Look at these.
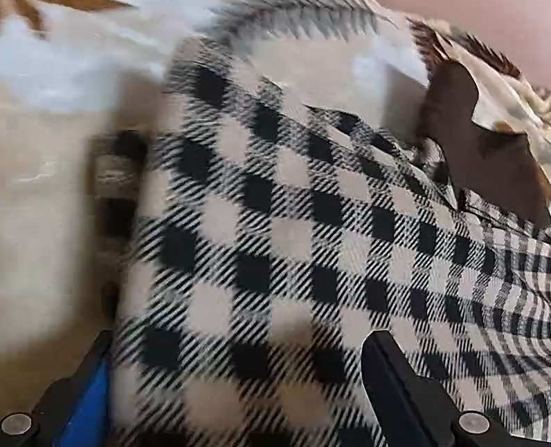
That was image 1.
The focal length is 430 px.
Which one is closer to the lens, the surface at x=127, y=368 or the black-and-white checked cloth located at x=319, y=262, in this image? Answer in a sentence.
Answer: The surface at x=127, y=368 is nearer.
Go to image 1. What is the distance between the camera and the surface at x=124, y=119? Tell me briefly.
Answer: Estimated at 157 millimeters.
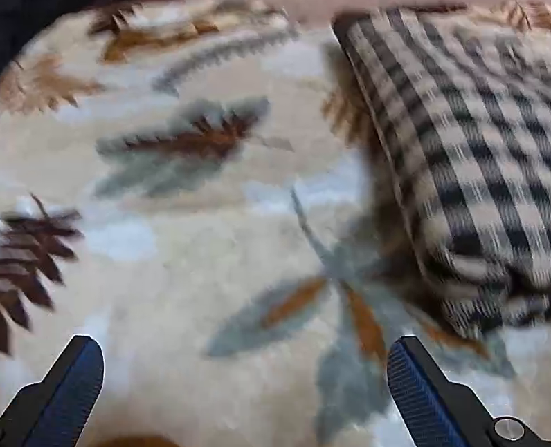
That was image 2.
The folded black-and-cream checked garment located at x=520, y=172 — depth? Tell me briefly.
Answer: Looks like 203 millimeters.
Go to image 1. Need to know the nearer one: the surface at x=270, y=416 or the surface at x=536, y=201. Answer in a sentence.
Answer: The surface at x=270, y=416 is closer to the camera.
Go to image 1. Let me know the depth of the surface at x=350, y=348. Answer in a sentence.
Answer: Its depth is about 135 millimeters.
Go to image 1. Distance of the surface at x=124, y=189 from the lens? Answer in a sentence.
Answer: It's about 130 millimeters away.
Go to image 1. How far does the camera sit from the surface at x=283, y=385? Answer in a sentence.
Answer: Its depth is about 115 millimeters.
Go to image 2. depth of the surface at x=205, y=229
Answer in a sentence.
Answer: I'd say 256 millimeters.
